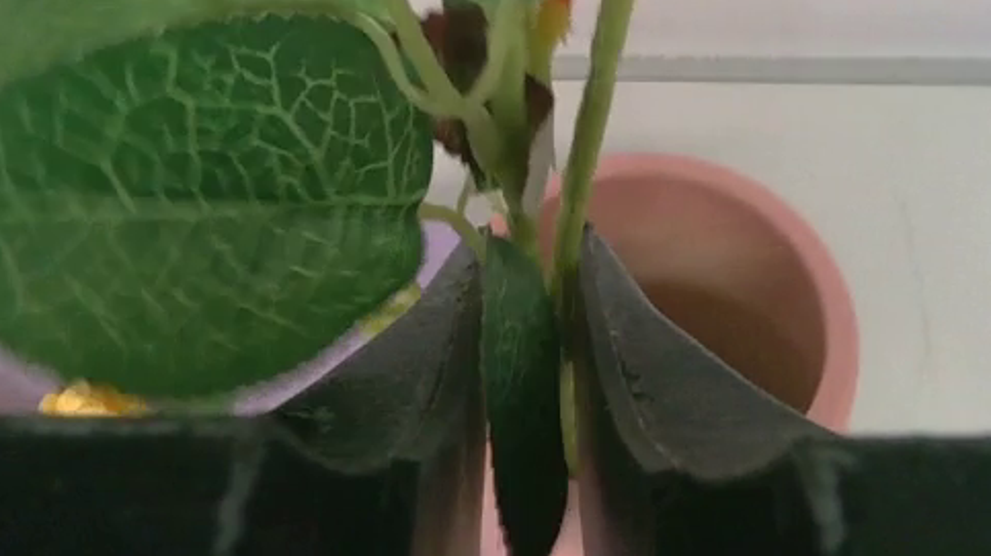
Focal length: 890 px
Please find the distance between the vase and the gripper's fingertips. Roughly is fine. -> 3 in.
